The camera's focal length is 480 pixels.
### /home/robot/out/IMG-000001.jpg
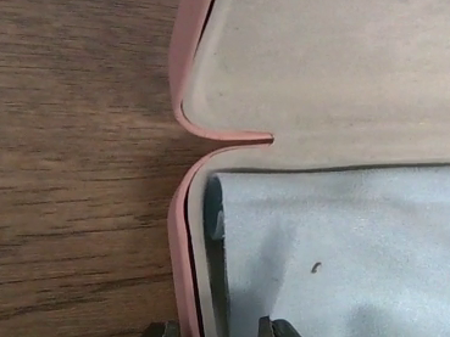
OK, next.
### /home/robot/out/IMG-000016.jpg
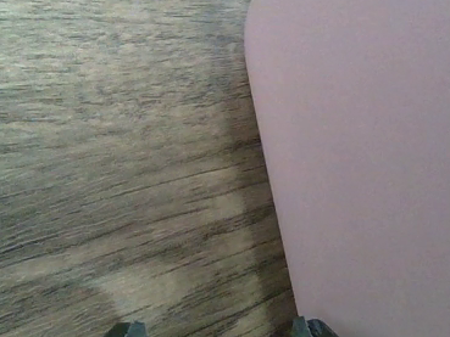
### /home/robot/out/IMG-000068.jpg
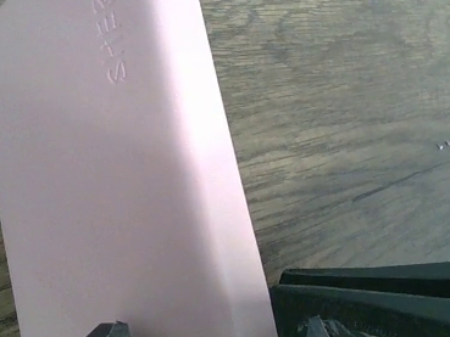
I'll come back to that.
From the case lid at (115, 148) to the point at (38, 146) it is 3 cm.
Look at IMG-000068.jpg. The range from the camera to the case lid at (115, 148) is 10 cm.
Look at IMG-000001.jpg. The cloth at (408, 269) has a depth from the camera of 11 cm.
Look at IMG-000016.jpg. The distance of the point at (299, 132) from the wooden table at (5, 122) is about 6 cm.
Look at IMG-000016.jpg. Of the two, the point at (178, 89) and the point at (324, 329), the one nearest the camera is the point at (324, 329).
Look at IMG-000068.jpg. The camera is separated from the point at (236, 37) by 21 cm.
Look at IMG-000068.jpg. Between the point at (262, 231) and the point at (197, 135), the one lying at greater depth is the point at (262, 231).
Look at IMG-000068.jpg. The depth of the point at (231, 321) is 8 cm.
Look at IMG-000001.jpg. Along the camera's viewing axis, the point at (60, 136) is 11 cm out.
